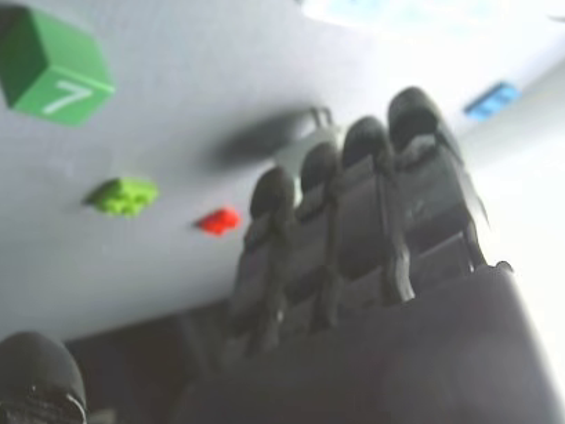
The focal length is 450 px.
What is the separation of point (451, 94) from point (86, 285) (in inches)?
15.98

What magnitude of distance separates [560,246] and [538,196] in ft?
0.24

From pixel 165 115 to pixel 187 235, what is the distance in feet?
0.69

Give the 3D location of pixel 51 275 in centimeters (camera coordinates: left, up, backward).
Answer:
(21.1, -5.8, -40.6)

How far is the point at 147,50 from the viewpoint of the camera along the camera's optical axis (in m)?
0.22

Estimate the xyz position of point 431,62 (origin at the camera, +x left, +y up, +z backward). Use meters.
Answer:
(-0.111, 0.110, -0.345)

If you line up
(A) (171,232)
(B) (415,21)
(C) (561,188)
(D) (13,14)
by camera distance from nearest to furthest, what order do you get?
(D) (13,14), (B) (415,21), (A) (171,232), (C) (561,188)

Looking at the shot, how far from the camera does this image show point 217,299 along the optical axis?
2.728ft

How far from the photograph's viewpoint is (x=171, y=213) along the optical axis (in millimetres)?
394

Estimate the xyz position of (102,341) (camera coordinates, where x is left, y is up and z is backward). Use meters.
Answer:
(0.283, -0.204, -0.690)

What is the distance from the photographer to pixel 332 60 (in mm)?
289

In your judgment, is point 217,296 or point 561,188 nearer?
point 561,188

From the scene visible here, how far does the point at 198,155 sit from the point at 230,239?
21.9cm

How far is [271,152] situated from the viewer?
1.205 feet

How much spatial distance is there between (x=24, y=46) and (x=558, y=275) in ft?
2.12

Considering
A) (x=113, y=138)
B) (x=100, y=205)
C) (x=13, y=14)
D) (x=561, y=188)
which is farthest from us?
(x=561, y=188)

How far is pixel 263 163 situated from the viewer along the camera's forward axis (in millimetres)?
380

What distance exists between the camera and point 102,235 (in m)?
0.38

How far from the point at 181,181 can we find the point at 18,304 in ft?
0.77

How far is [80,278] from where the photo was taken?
444 mm

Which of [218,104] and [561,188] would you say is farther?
[561,188]

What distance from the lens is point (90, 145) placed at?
0.865ft

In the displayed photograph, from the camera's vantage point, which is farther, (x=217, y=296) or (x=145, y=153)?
(x=217, y=296)
